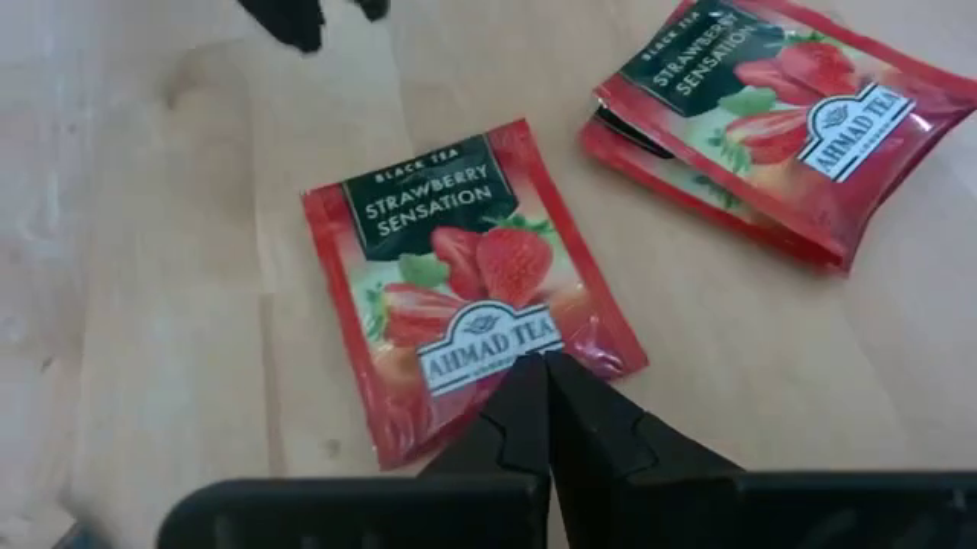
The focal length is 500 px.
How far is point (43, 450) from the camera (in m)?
0.116
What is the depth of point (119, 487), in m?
0.112
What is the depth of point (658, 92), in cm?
13.7
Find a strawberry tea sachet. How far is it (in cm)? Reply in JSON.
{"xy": [469, 287], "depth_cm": 12.1}
